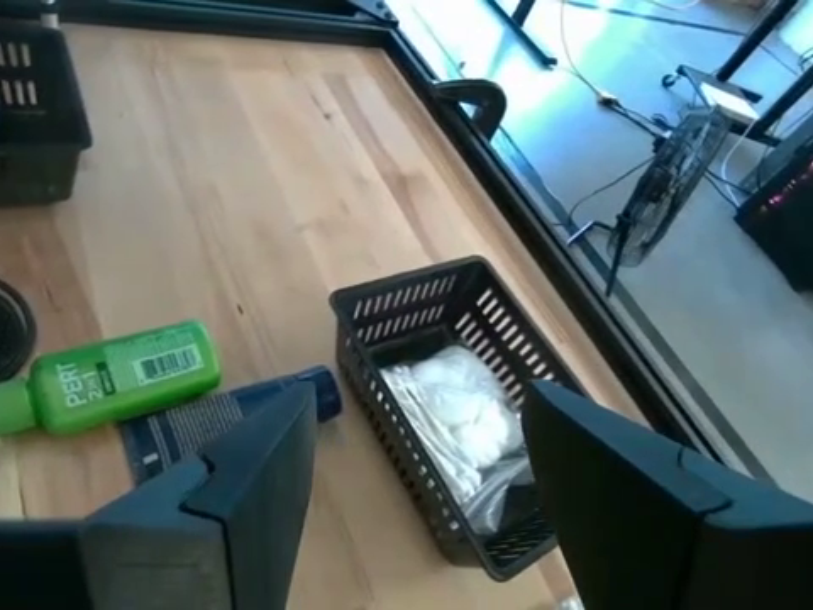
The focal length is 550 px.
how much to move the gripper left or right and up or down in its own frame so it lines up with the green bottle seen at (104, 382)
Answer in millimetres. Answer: 133 left / 63 down
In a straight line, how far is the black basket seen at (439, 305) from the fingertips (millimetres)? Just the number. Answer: 237
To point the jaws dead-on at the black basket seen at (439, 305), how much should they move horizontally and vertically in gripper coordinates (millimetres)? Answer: 28 right / 66 down
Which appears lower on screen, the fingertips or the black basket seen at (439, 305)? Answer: the fingertips
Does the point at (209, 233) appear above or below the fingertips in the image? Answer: above
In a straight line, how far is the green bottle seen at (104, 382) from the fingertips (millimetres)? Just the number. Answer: 192
